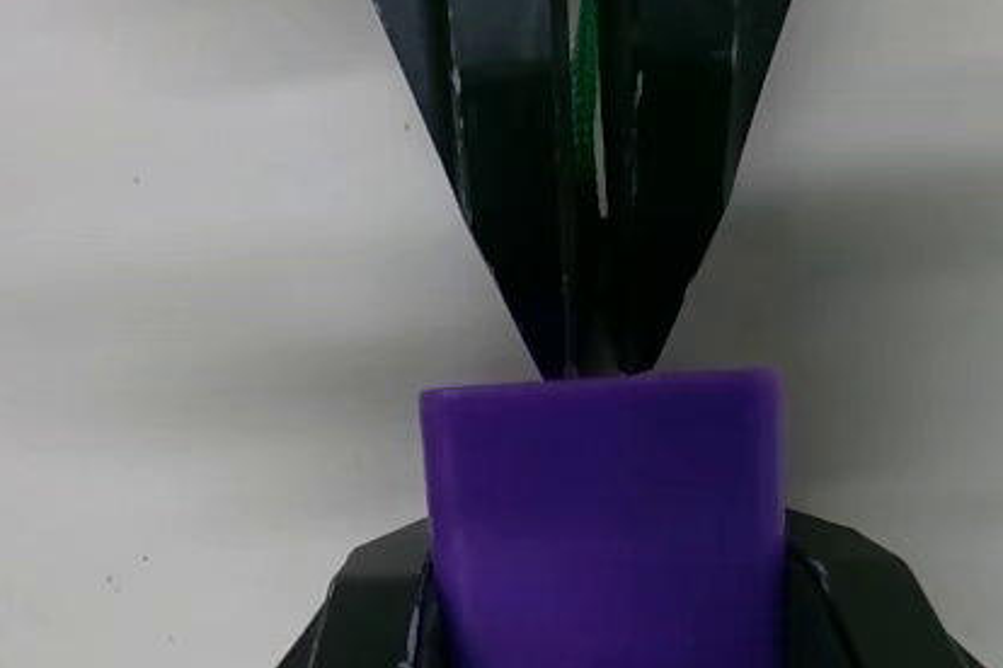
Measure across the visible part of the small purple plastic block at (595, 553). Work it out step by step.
Real size ≈ 2.8 cm
Edge pixels: (433, 561), (782, 544)
Size in the image = √((782 − 433)² + (561 − 544)²) = 349 px
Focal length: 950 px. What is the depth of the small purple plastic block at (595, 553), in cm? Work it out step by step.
Depth = focal length × real size ÷ size in the image = 950 × 2.8 ÷ 349 = 7.6 cm
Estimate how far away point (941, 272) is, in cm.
9.7
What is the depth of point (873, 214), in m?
0.097
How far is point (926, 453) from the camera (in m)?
0.098
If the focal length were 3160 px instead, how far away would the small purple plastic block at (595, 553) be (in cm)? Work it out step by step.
Depth = focal length × real size ÷ size in the image = 3160 × 2.8 ÷ 349 = 25.4 cm
